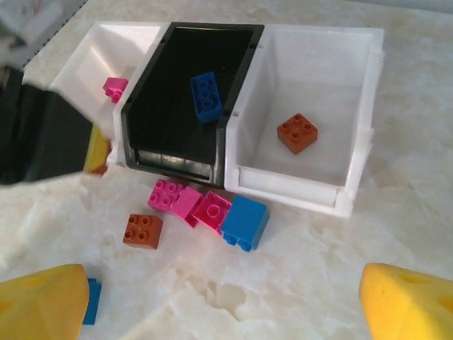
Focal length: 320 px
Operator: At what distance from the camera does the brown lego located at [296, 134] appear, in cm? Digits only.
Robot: 33.3
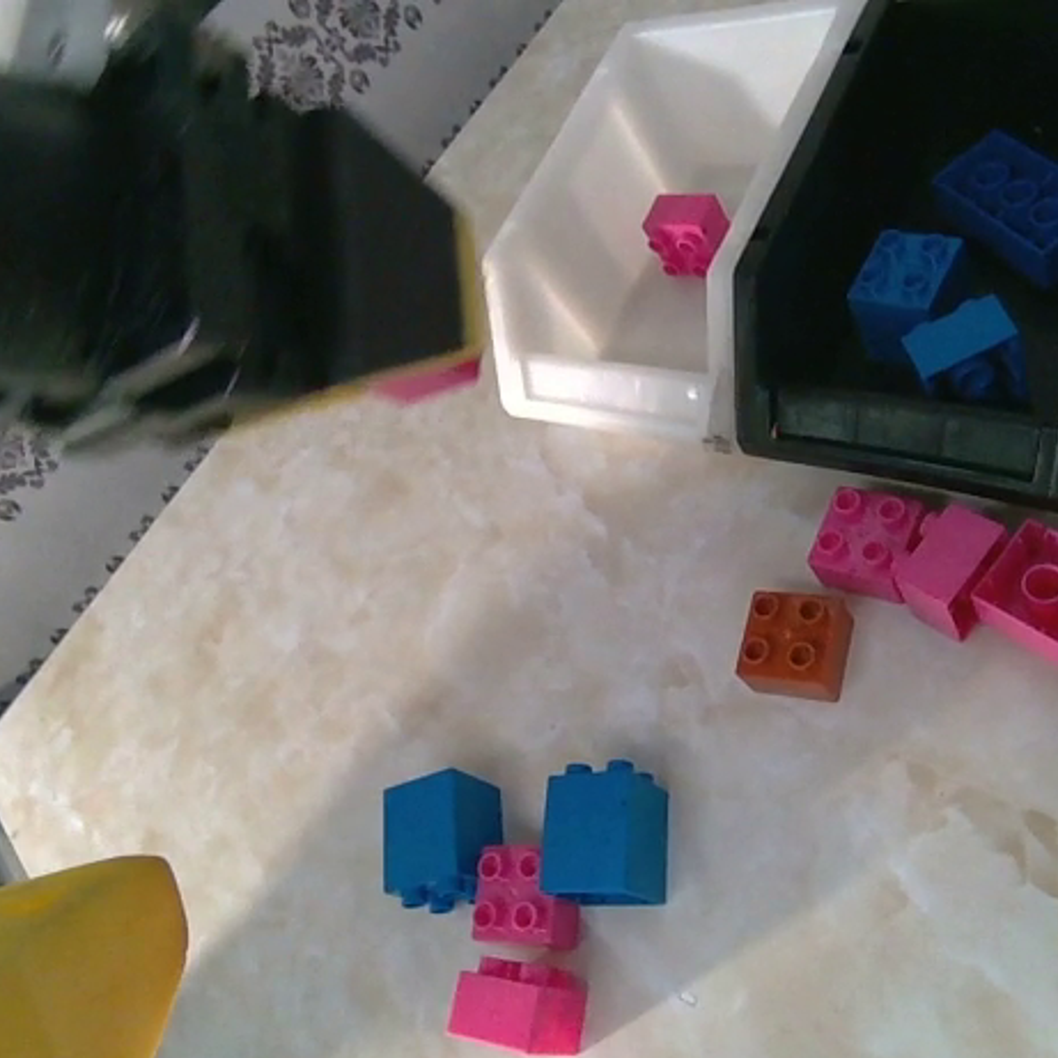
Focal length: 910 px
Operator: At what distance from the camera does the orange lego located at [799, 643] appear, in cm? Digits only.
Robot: 29.7
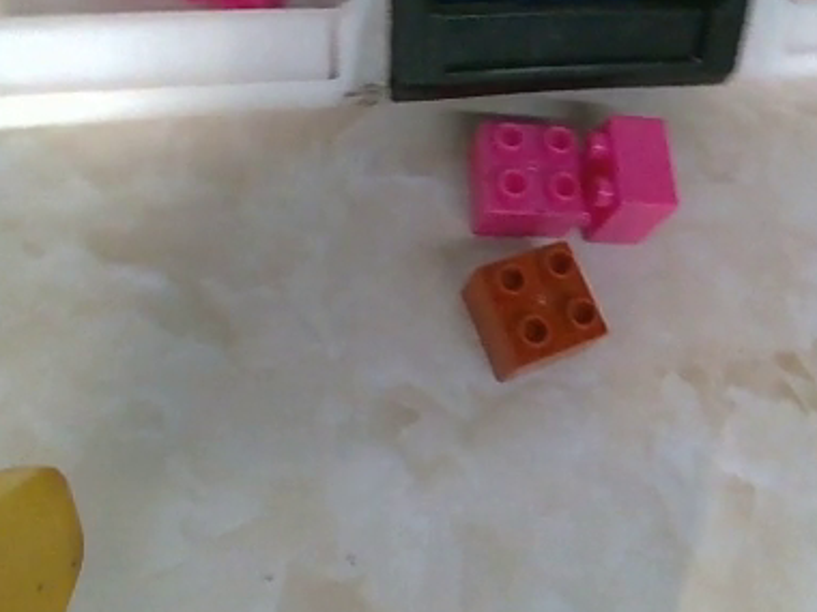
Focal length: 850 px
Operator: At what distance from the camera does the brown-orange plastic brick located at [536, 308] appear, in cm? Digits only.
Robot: 24.5
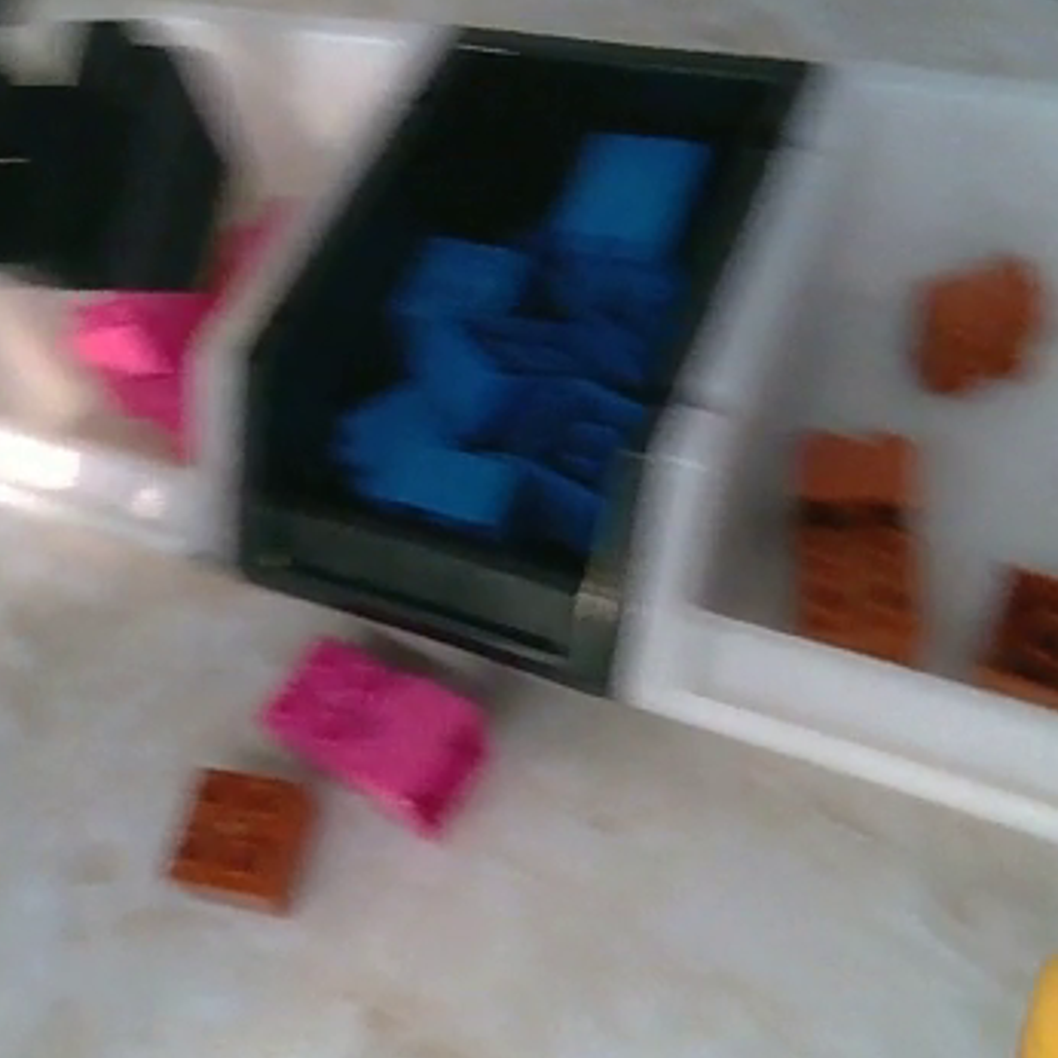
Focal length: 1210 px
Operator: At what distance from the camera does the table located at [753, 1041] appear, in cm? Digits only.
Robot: 28.1
